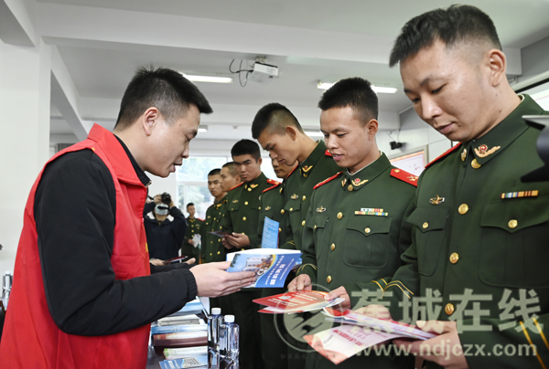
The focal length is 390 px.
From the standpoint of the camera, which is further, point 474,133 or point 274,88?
point 274,88

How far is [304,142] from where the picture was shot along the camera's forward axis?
2828 millimetres

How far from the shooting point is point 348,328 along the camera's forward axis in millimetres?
953

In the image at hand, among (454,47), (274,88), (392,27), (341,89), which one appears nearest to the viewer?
(454,47)

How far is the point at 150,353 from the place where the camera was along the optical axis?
1.75m

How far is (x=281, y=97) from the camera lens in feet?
25.6

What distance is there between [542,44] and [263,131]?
466 cm

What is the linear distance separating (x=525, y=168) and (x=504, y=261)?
0.24 meters

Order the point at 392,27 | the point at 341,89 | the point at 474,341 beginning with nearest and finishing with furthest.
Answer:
the point at 474,341 → the point at 341,89 → the point at 392,27

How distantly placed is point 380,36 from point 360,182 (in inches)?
152

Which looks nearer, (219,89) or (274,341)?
(274,341)

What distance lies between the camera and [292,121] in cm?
291

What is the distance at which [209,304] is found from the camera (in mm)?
4703

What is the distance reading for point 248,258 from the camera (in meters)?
1.20

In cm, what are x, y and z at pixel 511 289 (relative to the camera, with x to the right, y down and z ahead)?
(57, 25, 94)

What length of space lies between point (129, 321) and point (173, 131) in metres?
0.66

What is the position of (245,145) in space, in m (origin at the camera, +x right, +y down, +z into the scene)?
(-0.31, -0.42, 4.23)

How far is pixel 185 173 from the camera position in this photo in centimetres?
1210

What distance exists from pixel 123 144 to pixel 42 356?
659 mm

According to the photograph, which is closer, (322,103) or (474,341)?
(474,341)

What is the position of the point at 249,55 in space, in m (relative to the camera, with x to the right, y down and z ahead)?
(-0.31, -1.58, 4.74)

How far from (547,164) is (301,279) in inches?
49.0

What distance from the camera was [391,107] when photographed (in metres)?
8.65
